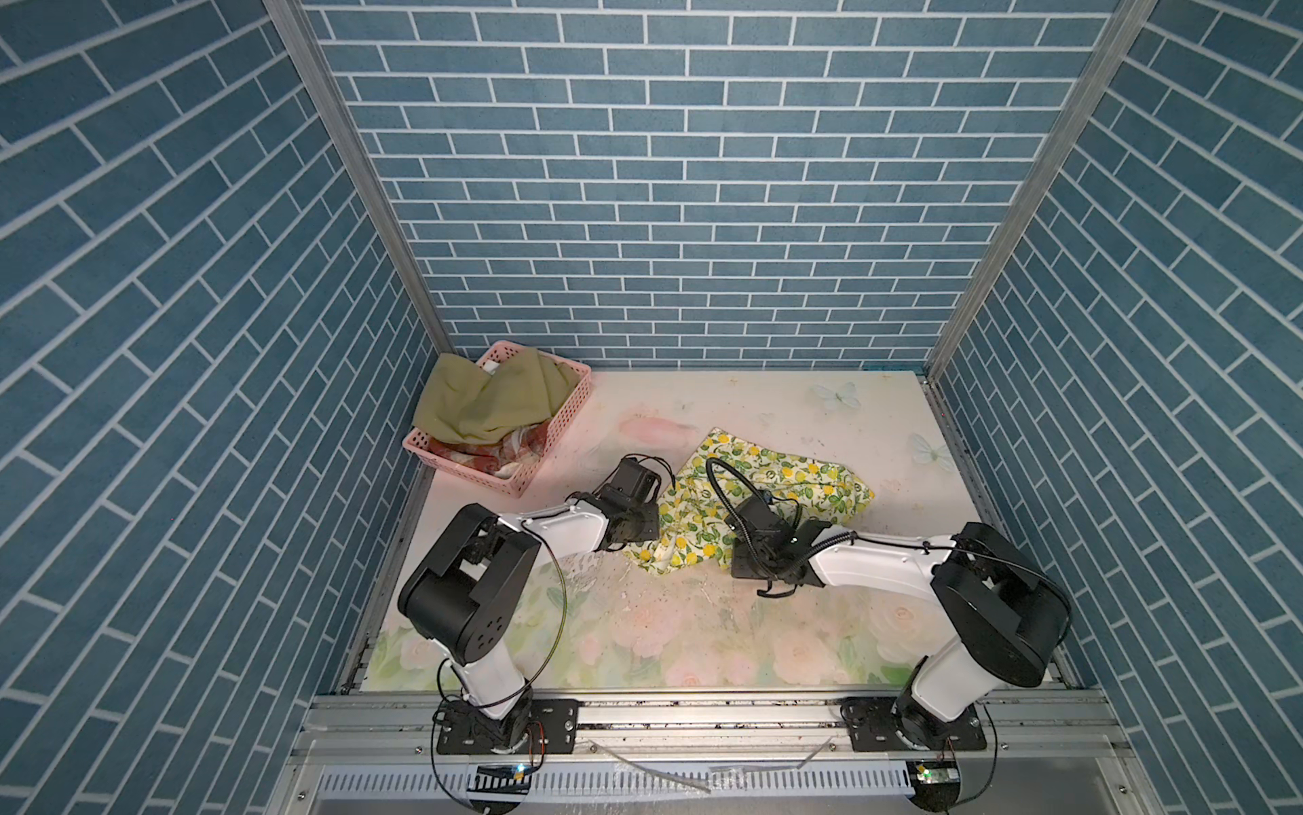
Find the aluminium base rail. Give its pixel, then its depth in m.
(632, 757), 0.729 m
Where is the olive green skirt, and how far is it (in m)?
(457, 401), 1.082 m
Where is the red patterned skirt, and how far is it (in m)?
(522, 445), 0.930 m
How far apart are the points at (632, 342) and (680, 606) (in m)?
0.626
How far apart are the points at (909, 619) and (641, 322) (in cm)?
80.8
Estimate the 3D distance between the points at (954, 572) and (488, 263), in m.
0.993
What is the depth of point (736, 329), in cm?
118.7
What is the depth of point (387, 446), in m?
0.989
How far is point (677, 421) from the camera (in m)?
1.150
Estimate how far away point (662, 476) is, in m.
0.807
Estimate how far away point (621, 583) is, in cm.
90.1
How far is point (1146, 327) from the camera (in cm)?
70.8
